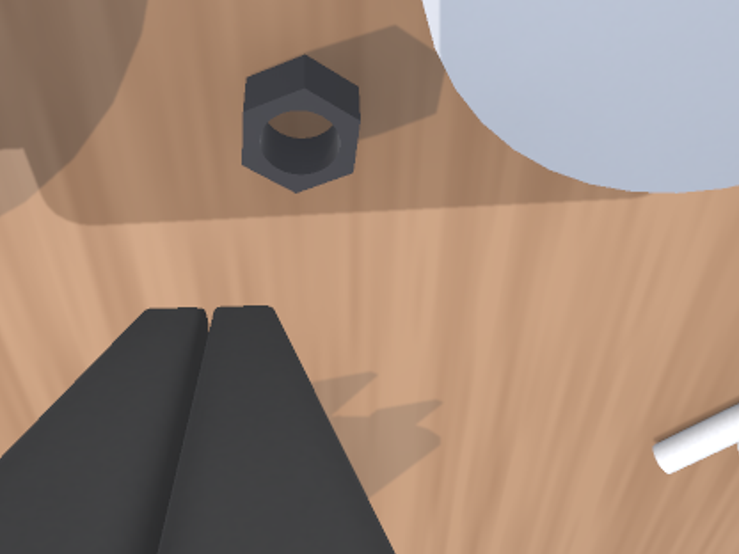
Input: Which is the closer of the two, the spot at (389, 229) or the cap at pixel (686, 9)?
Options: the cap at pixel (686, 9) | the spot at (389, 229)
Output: the cap at pixel (686, 9)
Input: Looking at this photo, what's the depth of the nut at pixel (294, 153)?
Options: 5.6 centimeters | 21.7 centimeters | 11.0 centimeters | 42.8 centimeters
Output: 11.0 centimeters
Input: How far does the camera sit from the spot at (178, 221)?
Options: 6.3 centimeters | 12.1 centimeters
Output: 12.1 centimeters
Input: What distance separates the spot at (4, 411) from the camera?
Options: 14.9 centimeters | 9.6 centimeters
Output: 14.9 centimeters
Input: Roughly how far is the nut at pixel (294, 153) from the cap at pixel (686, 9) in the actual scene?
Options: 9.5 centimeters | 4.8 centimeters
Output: 4.8 centimeters
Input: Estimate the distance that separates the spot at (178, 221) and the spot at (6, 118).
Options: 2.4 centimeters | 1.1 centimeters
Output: 2.4 centimeters
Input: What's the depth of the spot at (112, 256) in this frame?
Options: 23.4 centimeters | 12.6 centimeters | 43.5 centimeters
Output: 12.6 centimeters
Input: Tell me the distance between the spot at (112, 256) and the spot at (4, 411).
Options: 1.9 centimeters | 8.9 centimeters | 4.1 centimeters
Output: 4.1 centimeters
